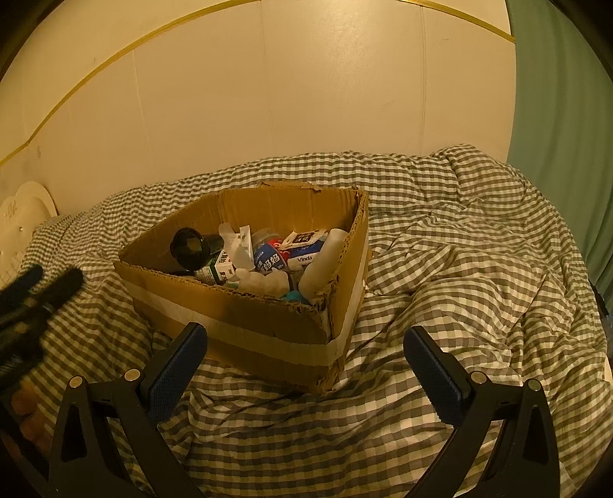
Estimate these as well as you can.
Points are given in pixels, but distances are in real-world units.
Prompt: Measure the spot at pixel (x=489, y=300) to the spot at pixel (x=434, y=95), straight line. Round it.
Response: Approximately 47 cm.

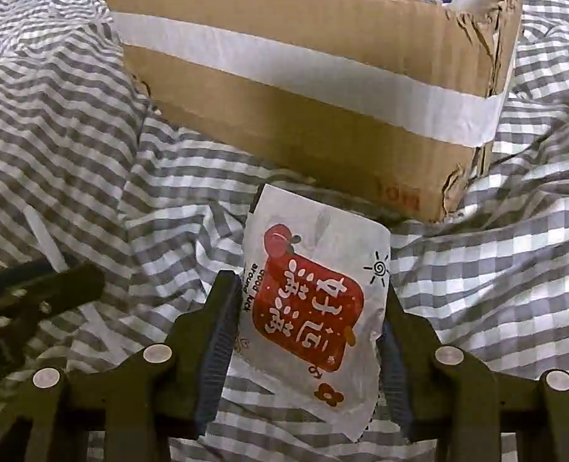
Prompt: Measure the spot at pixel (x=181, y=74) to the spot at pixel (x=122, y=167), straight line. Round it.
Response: Approximately 9 cm.

